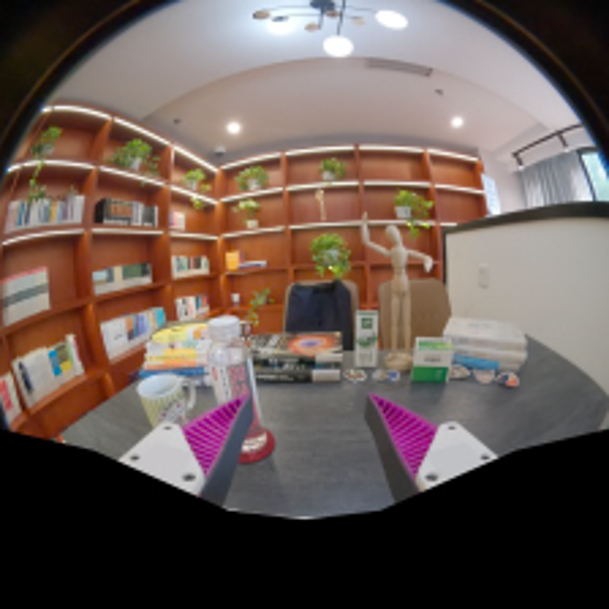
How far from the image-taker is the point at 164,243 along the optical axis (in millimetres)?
1630

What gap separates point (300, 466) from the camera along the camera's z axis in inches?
9.95

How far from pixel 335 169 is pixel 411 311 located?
67.45 inches

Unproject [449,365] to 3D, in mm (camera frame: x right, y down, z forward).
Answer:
(285, 124, 396)

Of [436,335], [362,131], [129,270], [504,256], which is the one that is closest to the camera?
[504,256]

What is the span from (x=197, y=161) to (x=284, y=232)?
49.27 inches

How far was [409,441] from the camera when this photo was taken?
0.282 ft

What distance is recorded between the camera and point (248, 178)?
88.19 inches

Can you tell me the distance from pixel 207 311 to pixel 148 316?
3.251 ft

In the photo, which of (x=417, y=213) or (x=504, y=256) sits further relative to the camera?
(x=417, y=213)

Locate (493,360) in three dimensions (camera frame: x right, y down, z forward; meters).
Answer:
(0.424, 0.129, 0.397)

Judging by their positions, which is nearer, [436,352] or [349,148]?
[436,352]

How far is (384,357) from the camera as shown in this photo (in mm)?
566

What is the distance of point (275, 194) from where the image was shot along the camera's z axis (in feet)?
7.81

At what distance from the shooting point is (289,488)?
8.48 inches

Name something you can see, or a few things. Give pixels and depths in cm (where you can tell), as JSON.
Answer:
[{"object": "potted plant", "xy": [330, 259], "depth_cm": 224.8}, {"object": "white partition", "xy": [534, 273]}, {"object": "wooden mannequin", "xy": [398, 273], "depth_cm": 47.7}, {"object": "clear plastic bottle", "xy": [232, 365]}, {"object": "grey table", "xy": [305, 458], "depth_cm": 26.8}, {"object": "pale cup", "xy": [159, 398], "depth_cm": 26.3}]

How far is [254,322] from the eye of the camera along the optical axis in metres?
2.61

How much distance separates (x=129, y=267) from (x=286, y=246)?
150.7 centimetres
